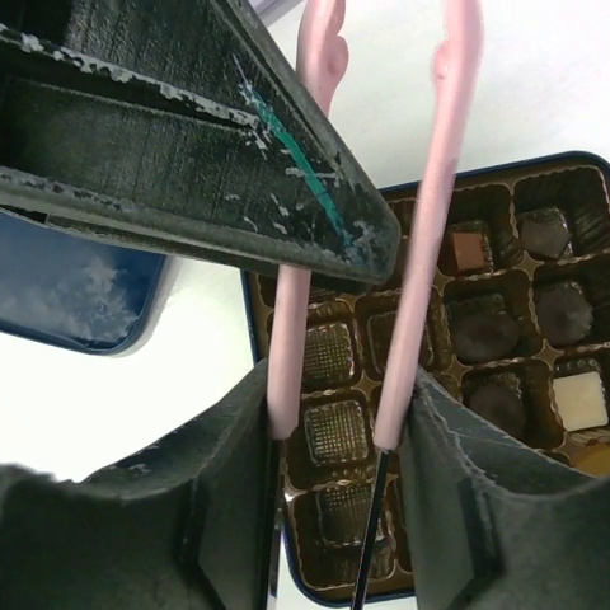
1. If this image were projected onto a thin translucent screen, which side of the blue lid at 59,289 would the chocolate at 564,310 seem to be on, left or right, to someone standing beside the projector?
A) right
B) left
A
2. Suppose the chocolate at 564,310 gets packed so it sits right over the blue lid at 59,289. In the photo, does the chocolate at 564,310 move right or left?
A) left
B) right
A
